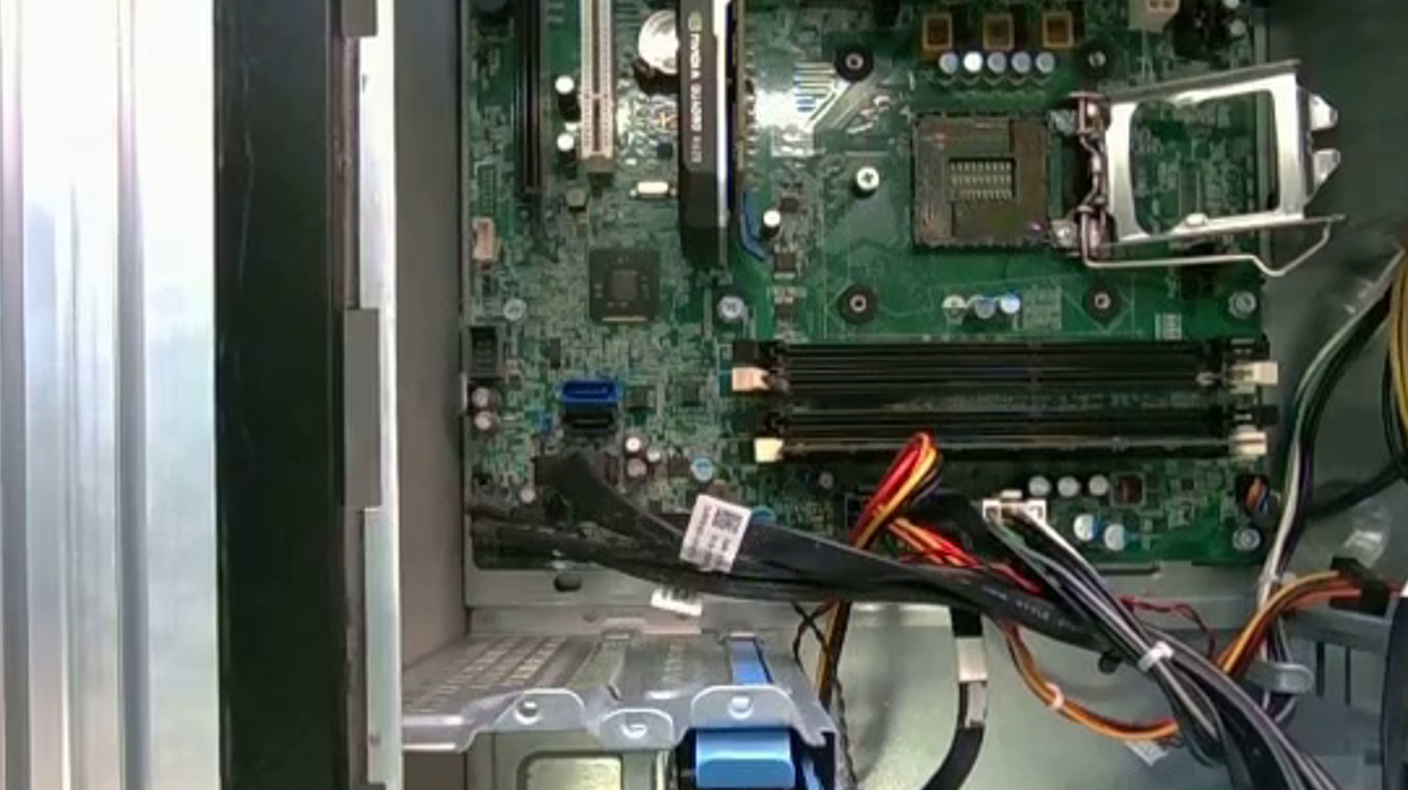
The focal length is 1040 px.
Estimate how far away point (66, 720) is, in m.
0.334
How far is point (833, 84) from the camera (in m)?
0.317
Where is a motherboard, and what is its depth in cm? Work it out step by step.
Position in the image: (827, 131)
Opposite edges: (470, 211), (1265, 211)
Span in the image = 1265 − 470 = 795 px
Physical span ≈ 23.8 cm
Depth = focal length × physical span / span in the image = 1040 × 23.8 / 795 = 31.1 cm
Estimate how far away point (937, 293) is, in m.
0.317
